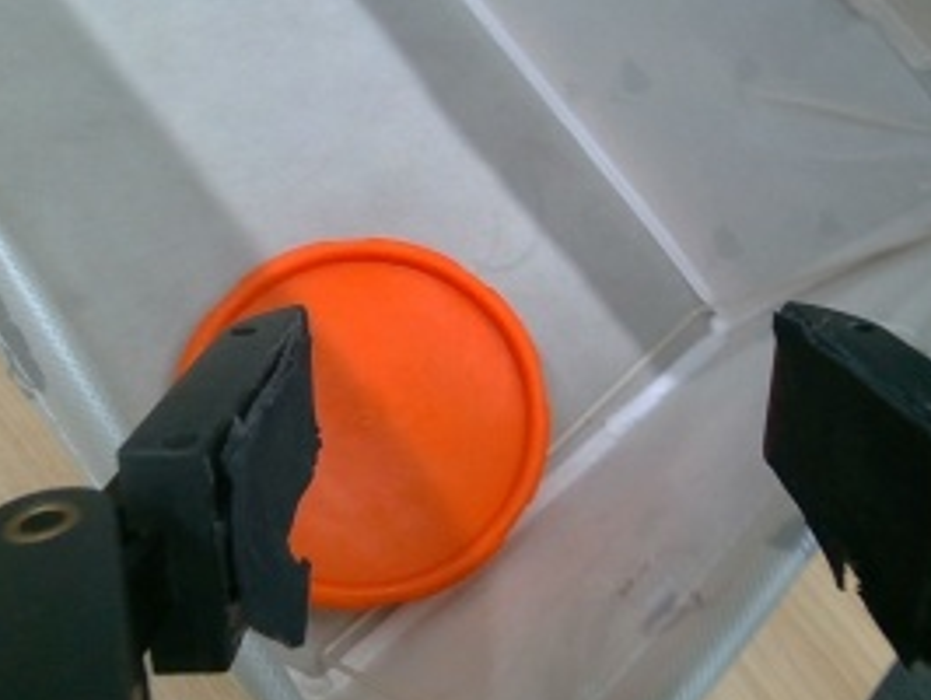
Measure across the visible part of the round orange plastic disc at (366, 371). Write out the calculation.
Actual span ≈ 14.6 cm
Edges: (298, 249), (474, 564)
Apparent span = √((474 - 298)² + (564 - 249)²) = 361 px
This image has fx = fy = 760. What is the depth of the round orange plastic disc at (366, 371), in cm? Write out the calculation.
Depth = focal length · actual span / apparent span = 760 · 14.6 / 361 = 30.7 cm
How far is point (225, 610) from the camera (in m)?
0.07
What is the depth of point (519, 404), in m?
0.33
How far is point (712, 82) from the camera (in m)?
0.33
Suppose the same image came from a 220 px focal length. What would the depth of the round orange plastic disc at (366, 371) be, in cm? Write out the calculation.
Depth = focal length · actual span / apparent span = 220 · 14.6 / 361 = 8.9 cm
